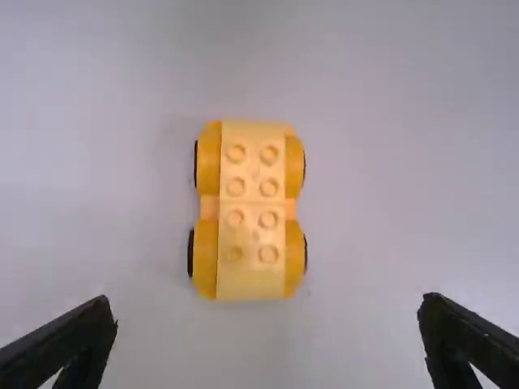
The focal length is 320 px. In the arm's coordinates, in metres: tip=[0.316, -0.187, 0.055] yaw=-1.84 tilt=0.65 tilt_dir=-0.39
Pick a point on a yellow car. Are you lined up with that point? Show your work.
Yellow car: at (252, 211)
Going straight down, the gripper lands at: (256, 291)
Error right in the picture ≈ -0.003 m
Error up in the picture ≈ 0.038 m
Picture right, in the arm's axes = (cos(yaw), sin(yaw)) = (cos(-1.84), sin(-1.84)) = (-0.266, -0.964)
Picture up, in the arm's axes = (-sin(yaw), cos(yaw)) = (0.964, -0.266)
Move = error right × picture right + error up × picture up = -0.003 × (-0.266, -0.964) + 0.038 × (0.964, -0.266) = (0.037, -0.007) m
New position = tip + move = (0.316, -0.187) + (0.037, -0.007) = (0.353, -0.194) m
Distance to move = √(0.037² + (-0.007)²) = 0.038 m
Lined up (within 0.02 m)? 0.038 ≥ 0.02, so no
